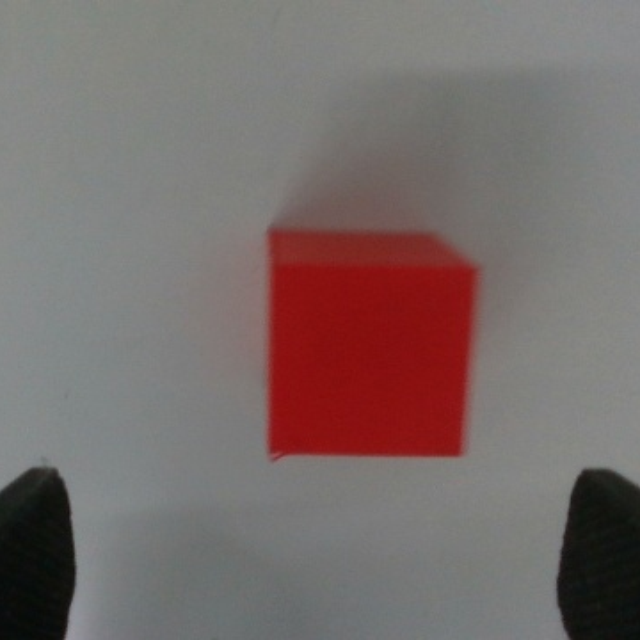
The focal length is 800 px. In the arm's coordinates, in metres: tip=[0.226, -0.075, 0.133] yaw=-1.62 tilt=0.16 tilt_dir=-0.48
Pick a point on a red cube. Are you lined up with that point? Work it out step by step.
Red cube: pixel (368, 344)
Where the gripper would land: (279, 399)
Gap right in the image ≈ 0.020 m
Gap up in the image ≈ 0.014 m
Image right, in the arm's axes = (cos(yaw), sin(yaw)) = (cos(-1.62), sin(-1.62)) = (-0.049, -0.999)
Image up, in the arm's axes = (-sin(yaw), cos(yaw)) = (0.999, -0.049)
Move = gap right × image right + gap up × image up = 0.020 × (-0.049, -0.999) + 0.014 × (0.999, -0.049) = (0.013, -0.021) m
Goal = tip + move = (0.226, -0.075) + (0.013, -0.021) = (0.239, -0.096) m
Length of the move = √(0.013² + (-0.021)²) = 0.025 m
Lined up (within 0.02 m)? 0.025 ≥ 0.02, so no
